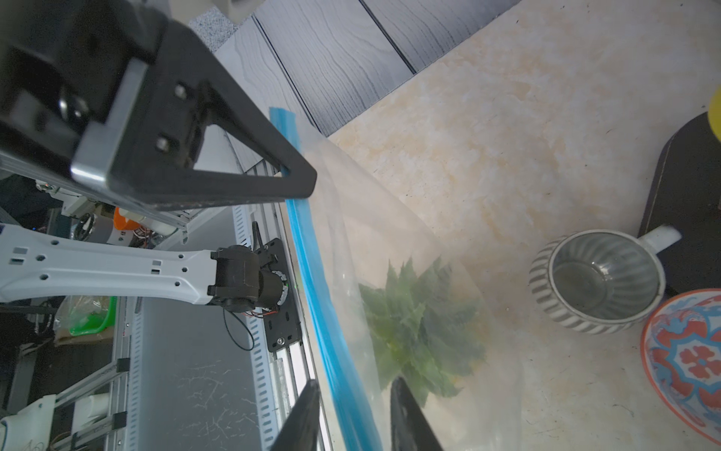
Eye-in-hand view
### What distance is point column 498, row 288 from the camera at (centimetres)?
33.8 cm

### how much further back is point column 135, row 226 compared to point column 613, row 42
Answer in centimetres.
34.4 cm

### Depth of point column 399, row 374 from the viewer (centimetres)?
14.9 cm

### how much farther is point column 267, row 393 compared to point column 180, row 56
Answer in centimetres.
34.8 cm

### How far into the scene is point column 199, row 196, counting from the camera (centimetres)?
10.4 cm

